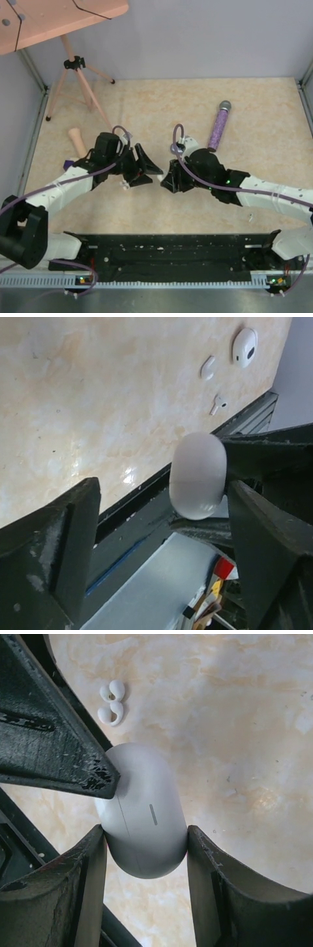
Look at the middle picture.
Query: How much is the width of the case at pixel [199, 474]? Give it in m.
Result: 0.023 m.
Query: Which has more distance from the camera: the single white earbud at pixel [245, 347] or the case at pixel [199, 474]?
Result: The single white earbud.
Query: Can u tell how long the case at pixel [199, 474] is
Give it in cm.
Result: 3.8 cm.
